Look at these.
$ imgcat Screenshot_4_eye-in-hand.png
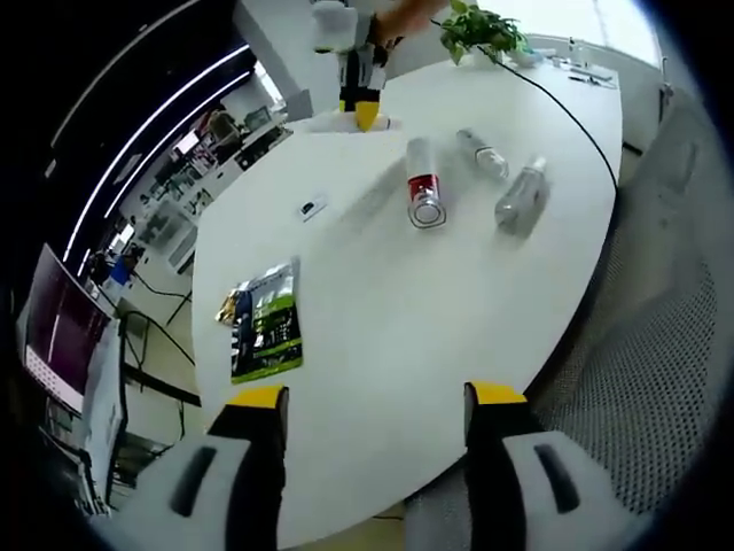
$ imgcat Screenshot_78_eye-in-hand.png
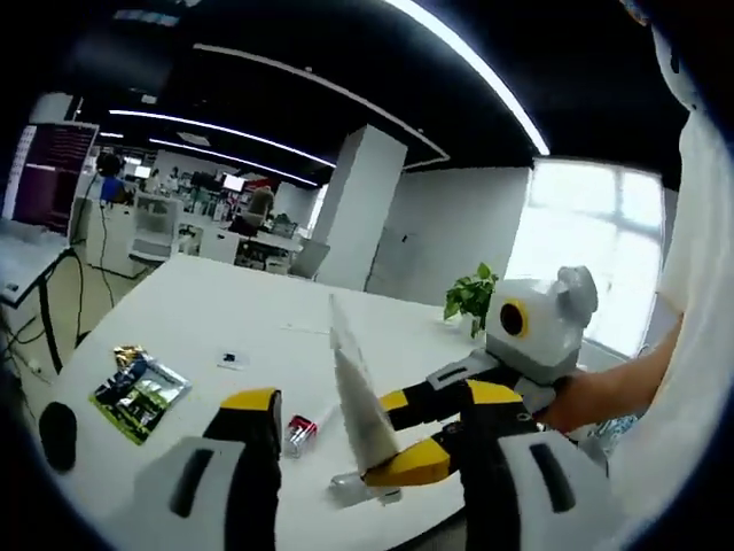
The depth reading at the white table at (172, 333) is 36.0 centimeters.
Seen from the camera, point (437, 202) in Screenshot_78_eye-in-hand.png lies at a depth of 337.5 centimeters.
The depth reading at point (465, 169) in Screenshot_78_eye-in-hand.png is 307.4 centimeters.
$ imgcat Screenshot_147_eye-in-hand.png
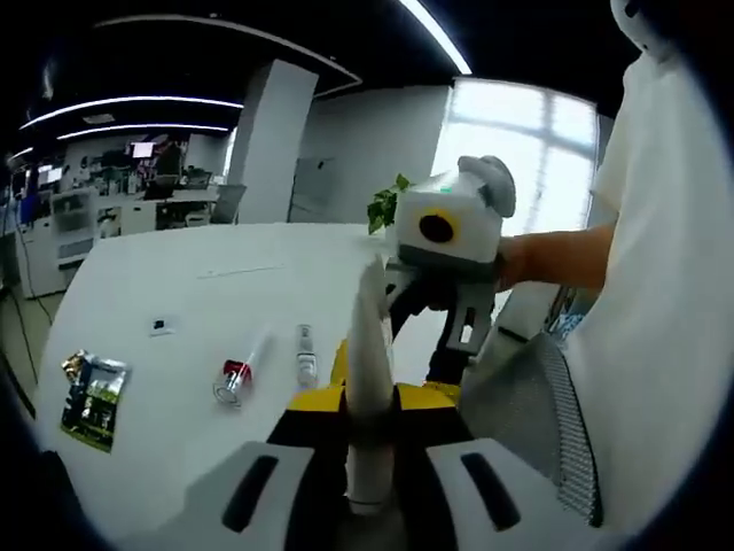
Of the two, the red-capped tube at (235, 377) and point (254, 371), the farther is point (254, 371).
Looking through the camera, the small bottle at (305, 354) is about 32.8 centimeters away.
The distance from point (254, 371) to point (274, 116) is 305.4 centimeters.
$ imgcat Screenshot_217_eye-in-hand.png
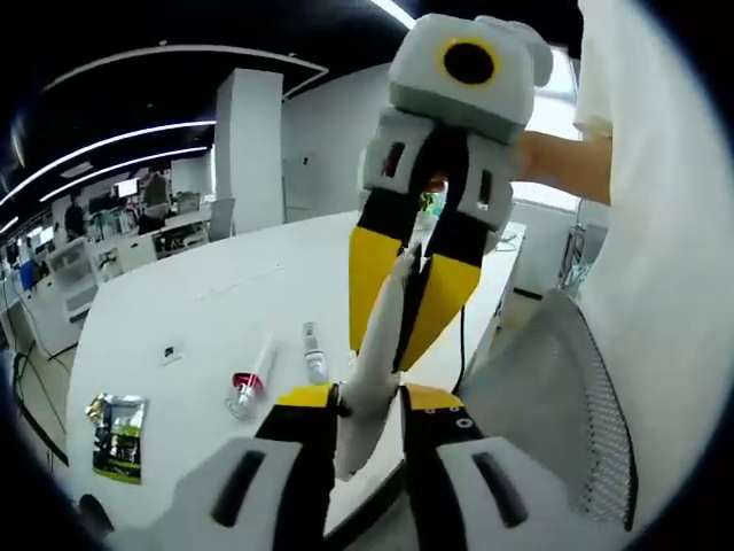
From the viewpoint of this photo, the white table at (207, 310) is 45.3 centimeters away.
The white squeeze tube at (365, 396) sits 8.7 centimeters from the camera.
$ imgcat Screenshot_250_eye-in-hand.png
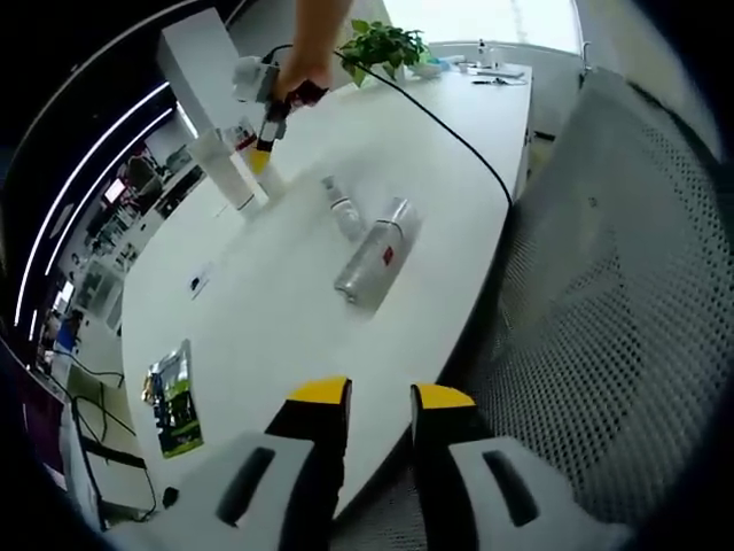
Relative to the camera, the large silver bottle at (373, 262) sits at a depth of 21.6 centimeters.
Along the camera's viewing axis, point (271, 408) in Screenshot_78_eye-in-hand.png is 8.4 centimeters out.
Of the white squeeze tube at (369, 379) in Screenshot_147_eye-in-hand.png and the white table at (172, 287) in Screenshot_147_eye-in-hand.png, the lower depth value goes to the white squeeze tube.
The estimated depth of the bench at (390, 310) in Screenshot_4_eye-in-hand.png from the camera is 21.8 centimeters.
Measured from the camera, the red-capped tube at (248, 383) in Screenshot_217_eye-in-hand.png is 25.2 centimeters away.
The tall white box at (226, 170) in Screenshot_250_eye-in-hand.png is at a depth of 31.8 centimeters.
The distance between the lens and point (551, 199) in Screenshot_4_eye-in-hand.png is 20.8 centimeters.
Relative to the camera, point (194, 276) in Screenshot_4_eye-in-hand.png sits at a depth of 48.7 centimeters.
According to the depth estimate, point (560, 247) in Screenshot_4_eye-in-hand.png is 17.7 centimeters from the camera.
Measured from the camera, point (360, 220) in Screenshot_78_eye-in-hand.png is 310.6 centimeters away.
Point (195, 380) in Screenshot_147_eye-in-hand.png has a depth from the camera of 24.5 centimeters.
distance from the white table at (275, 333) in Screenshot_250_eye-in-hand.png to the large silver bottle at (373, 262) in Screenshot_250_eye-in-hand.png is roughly 12.4 centimeters
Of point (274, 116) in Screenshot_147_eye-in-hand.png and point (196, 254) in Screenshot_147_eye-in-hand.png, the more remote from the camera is point (274, 116) in Screenshot_147_eye-in-hand.png.
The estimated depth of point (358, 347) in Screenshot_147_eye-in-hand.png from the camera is 9.3 centimeters.
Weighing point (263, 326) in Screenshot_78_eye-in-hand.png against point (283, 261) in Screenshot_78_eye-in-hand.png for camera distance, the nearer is point (263, 326) in Screenshot_78_eye-in-hand.png.
